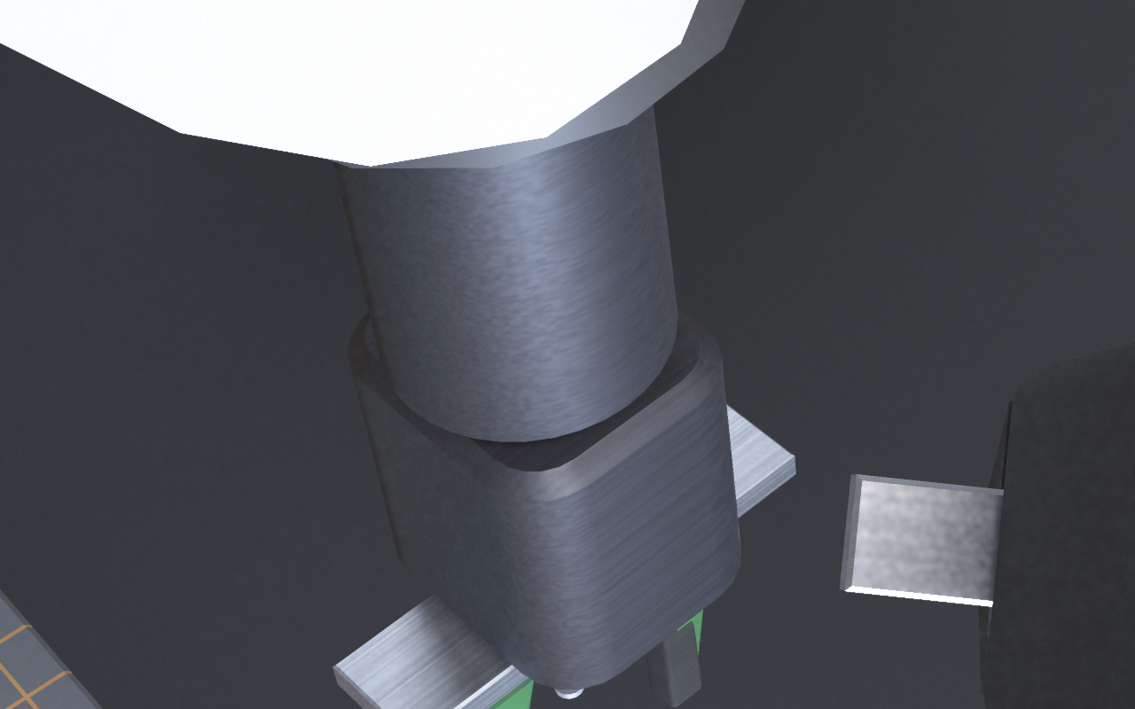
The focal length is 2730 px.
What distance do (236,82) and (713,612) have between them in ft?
5.232

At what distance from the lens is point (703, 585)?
0.449m

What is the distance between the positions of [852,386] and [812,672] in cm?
25.2

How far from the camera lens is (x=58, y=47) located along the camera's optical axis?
0.321 metres

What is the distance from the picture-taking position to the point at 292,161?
2.145 metres

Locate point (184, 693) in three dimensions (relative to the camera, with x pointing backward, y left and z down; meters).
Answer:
(-1.839, 0.257, 0.228)

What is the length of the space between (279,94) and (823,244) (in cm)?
180.6

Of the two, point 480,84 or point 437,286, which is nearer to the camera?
point 480,84

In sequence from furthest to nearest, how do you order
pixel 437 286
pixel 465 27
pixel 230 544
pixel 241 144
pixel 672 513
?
pixel 241 144
pixel 230 544
pixel 672 513
pixel 437 286
pixel 465 27

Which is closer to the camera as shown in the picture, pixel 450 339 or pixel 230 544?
pixel 450 339

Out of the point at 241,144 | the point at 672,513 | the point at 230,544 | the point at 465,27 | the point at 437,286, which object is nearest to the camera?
the point at 465,27

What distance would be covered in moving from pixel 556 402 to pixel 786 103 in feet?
5.970

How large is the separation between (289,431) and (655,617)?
61.04 inches

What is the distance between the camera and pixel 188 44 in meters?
0.316

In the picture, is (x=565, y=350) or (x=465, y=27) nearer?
(x=465, y=27)

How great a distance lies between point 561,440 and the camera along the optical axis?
413 millimetres

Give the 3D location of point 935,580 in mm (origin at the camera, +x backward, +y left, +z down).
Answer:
(-236, -32, 20)

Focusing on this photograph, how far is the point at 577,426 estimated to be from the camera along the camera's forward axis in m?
0.410

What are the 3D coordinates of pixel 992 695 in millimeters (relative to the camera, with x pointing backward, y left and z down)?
(-227, -35, 28)

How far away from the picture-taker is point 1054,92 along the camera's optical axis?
2.221 m

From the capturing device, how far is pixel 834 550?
6.331ft

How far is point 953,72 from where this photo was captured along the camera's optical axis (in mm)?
2232

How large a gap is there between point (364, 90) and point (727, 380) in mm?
1714
